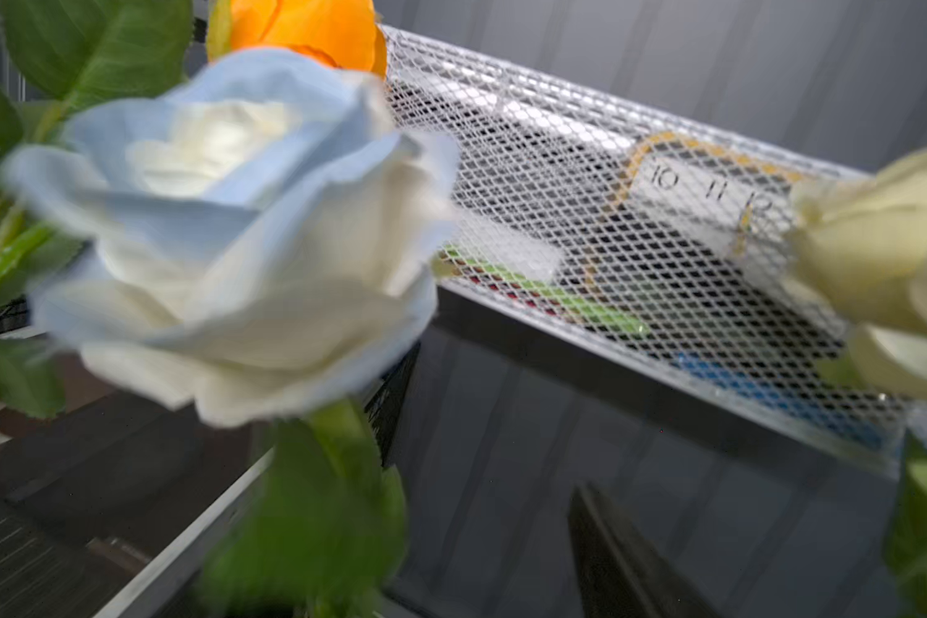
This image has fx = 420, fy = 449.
Operator: If a perception system reported the orange bloom's side relative to the gripper in the camera view without error, which side would it report, right or left?
Robot: left
Operator: Seen from the camera, to align the gripper with the orange bloom, should I move the gripper right or left?
Robot: left
